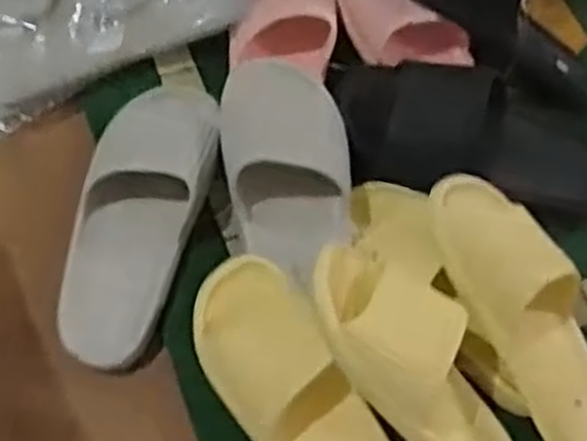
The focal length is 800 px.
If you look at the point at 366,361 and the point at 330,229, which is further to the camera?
the point at 330,229

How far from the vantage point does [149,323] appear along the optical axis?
0.70 metres

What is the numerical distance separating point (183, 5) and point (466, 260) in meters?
0.38

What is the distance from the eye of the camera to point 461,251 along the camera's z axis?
2.250 ft

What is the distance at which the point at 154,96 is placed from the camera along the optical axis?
792 millimetres

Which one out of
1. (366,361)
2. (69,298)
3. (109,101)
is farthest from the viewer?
(109,101)

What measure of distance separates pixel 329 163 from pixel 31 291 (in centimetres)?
30.2

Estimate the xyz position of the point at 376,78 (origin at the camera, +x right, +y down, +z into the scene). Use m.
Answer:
(0.080, -0.140, 0.805)

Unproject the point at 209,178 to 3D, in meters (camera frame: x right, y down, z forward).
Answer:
(-0.080, -0.040, 0.753)

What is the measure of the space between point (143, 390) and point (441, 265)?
28.1cm

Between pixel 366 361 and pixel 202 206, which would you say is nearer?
pixel 366 361

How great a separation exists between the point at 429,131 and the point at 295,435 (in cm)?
30.4

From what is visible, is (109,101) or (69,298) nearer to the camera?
(69,298)

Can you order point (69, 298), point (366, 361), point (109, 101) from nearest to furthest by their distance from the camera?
1. point (366, 361)
2. point (69, 298)
3. point (109, 101)

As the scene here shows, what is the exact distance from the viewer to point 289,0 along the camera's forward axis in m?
0.82

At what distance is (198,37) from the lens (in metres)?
0.81

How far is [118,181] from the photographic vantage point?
0.71 m

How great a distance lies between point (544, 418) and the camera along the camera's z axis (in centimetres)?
67.5

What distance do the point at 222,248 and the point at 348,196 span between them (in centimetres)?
12.8

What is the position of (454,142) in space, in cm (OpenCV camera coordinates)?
(14.7, -7.1, 75.5)

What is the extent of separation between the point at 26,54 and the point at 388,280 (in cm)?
42.9

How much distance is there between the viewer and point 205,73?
32.65 inches

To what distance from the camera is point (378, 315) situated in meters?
0.61
